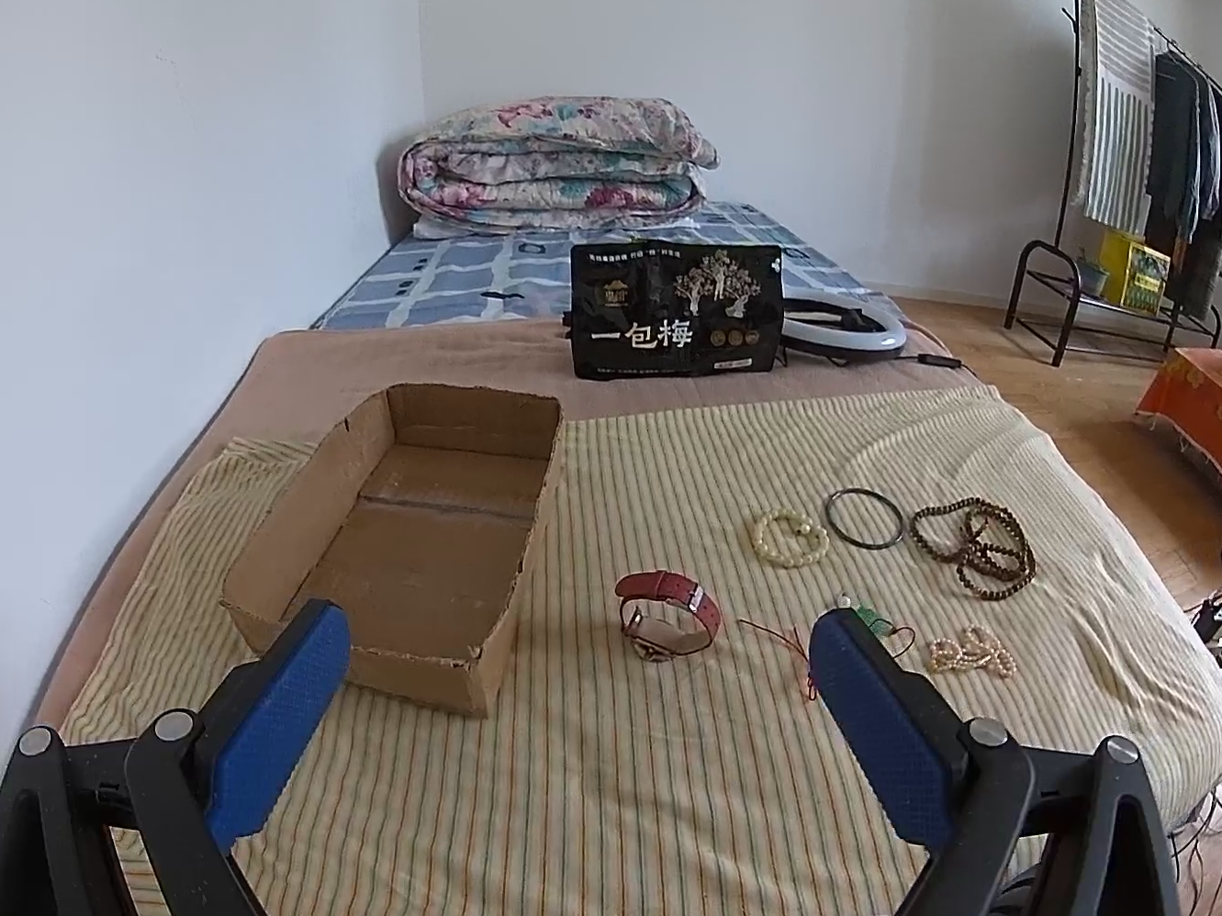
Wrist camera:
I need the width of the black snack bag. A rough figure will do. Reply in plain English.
I'd put it at 149 mm.
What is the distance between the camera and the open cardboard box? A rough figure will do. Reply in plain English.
Looks like 405 mm.
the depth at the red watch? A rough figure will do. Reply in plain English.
It's roughly 339 mm from the lens.
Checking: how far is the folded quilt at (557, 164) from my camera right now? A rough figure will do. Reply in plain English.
Approximately 1196 mm.
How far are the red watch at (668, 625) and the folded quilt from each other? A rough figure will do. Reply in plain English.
Estimated: 1154 mm.
